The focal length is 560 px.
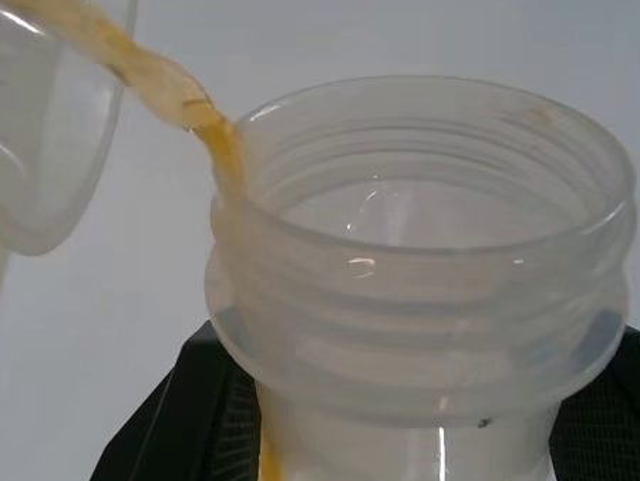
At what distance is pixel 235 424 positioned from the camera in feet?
0.224

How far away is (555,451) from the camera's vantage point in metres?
0.081

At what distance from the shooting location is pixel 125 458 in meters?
0.063

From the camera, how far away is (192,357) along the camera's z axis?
0.072 meters

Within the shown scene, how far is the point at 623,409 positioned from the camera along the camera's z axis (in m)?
0.066

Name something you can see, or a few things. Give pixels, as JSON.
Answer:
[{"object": "thin orange stream", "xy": [178, 83]}]

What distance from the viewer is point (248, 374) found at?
73 millimetres

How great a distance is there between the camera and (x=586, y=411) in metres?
0.073

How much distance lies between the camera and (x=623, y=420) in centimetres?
6.6

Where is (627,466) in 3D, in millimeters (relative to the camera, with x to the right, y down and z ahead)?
(37, 27, 65)
